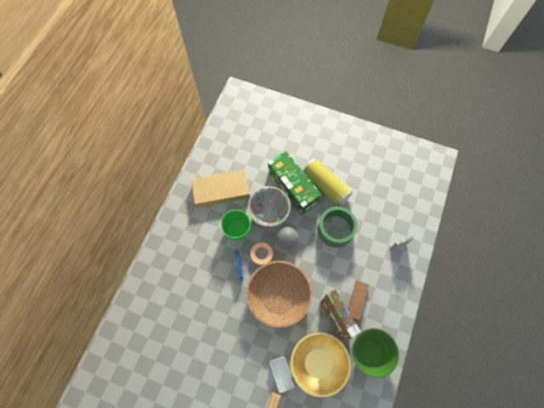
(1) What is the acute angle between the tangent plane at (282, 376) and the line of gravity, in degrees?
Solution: Approximately 90°
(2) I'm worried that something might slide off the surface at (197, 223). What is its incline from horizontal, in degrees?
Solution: Approximately 0°
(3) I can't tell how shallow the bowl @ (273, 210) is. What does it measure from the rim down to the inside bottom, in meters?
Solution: Approximately 0.05 m
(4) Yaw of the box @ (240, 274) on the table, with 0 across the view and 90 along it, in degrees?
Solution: Approximately 79°
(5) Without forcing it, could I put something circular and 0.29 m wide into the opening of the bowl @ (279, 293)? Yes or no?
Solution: No
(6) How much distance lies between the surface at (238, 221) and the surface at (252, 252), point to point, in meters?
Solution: Approximately 0.09 m
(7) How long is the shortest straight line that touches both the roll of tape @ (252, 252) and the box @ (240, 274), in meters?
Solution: Approximately 0.03 m
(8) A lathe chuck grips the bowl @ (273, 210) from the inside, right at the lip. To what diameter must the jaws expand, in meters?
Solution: Approximately 0.10 m
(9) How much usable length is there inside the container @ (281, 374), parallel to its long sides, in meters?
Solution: Approximately 0.06 m
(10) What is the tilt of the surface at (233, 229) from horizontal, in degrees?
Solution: Approximately 1°
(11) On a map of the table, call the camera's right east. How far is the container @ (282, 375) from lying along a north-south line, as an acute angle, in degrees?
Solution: Approximately 18°
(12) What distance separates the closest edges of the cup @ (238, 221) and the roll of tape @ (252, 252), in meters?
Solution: Approximately 0.03 m
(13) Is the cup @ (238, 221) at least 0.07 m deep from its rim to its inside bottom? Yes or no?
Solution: No
